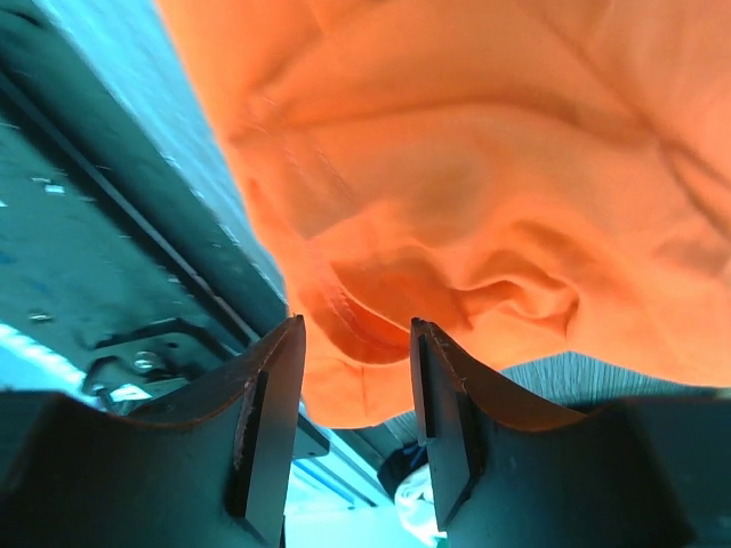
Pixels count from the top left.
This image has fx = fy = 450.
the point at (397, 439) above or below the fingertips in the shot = Below.
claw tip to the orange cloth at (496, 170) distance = 6.7 centimetres.
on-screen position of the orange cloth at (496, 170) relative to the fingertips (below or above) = Above.
